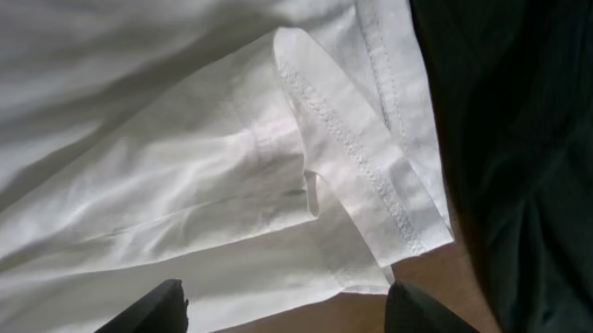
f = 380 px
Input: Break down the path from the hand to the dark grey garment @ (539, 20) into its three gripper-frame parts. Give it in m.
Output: Right by 0.093 m, up by 0.060 m and forward by 0.076 m
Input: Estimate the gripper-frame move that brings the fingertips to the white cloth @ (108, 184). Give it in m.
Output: Left by 0.094 m, down by 0.024 m and forward by 0.104 m
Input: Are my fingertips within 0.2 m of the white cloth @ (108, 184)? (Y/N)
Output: Y
